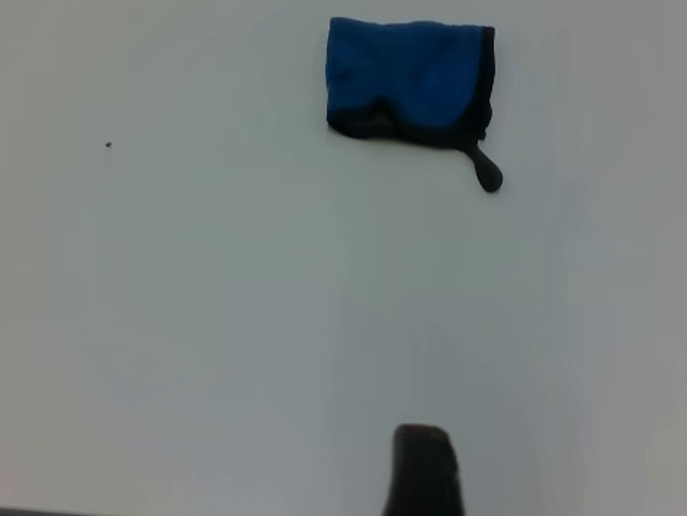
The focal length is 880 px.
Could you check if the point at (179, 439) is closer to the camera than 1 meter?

yep

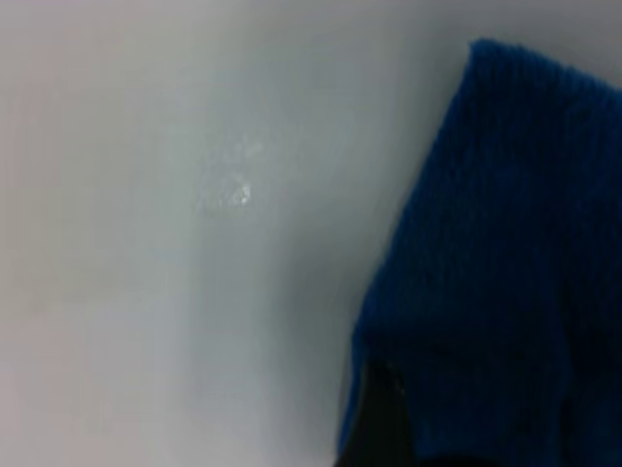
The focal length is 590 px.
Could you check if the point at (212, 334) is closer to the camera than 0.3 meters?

yep

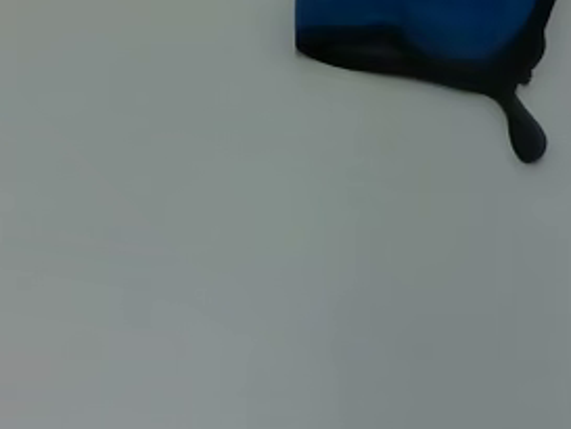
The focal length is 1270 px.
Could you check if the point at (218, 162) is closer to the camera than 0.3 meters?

nope

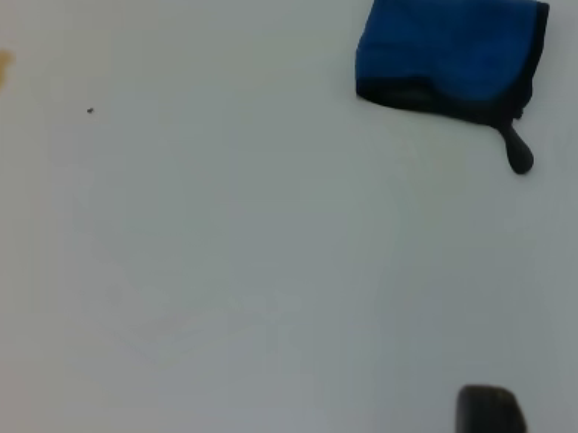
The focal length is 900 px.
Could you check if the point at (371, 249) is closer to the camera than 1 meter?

yep

